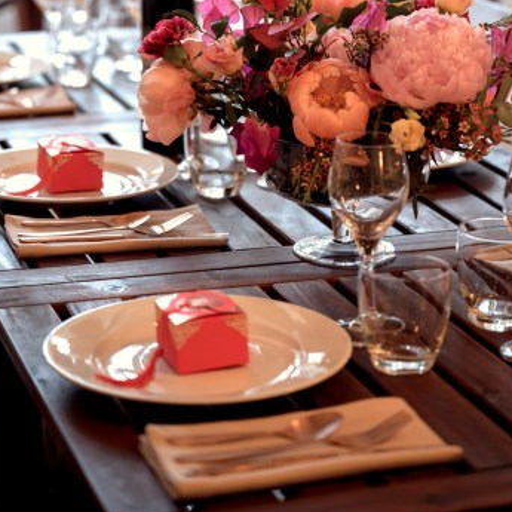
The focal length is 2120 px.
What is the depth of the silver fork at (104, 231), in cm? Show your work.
Edges: (17, 235), (188, 222)
Physical span ≈ 17.9 cm
Span in pixels = √((188 - 17)² + (235 - 222)²) = 171 px
Distance = focal length × physical span / span in pixels = 2120 × 17.9 / 171 = 221.9 cm
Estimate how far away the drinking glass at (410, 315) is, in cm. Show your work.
Edges: (405, 254), (405, 375)
Physical span ≈ 10.4 cm
Span in pixels = 375 - 254 = 121 px
Distance = focal length × physical span / span in pixels = 2120 × 10.4 / 121 = 182.2 cm
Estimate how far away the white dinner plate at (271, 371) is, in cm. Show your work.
Edges: (42, 353), (353, 348)
Physical span ≈ 27.0 cm
Span in pixels = √((353 - 42)² + (353 - 348)²) = 311 px
Distance = focal length × physical span / span in pixels = 2120 × 27.0 / 311 = 184.1 cm
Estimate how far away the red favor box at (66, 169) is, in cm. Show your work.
Edges: (36, 166), (103, 166)
Physical span ≈ 7.5 cm
Span in pixels = 103 - 36 = 67 px
Distance = focal length × physical span / span in pixels = 2120 × 7.5 / 67 = 237.3 cm
